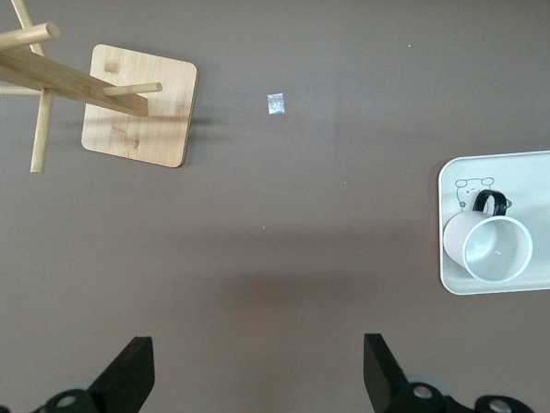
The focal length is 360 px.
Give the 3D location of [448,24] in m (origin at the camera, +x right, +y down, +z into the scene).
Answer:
(0.253, -0.265, 0.513)

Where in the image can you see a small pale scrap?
[276,102]

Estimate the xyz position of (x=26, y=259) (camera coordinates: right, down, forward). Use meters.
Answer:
(-0.408, 0.086, 0.591)

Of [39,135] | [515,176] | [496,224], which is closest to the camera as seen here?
[39,135]

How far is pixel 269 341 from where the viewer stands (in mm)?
588

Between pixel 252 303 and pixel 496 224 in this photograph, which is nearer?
pixel 496 224

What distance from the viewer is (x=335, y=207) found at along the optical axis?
55.5 centimetres

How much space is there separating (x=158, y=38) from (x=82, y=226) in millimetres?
317

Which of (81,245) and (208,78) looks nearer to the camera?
(208,78)

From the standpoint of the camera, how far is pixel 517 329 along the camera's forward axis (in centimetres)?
56.6

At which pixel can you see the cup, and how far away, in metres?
[489, 246], 0.538 metres

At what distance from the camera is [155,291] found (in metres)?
0.587

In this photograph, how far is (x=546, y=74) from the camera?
1.687ft

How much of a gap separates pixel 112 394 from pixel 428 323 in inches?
22.12

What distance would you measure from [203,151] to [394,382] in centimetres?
48.6

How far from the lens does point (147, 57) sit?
1.752 feet

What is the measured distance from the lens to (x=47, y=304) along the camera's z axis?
0.599 meters

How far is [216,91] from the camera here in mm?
541

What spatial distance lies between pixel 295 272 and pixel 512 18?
49.4 cm
